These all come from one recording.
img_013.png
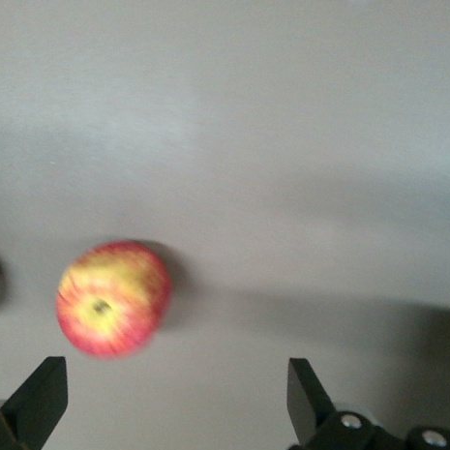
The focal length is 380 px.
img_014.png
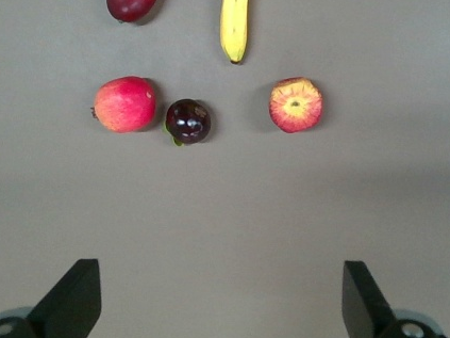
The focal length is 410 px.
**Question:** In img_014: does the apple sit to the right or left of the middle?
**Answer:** right

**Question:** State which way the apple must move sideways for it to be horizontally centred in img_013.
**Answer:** right

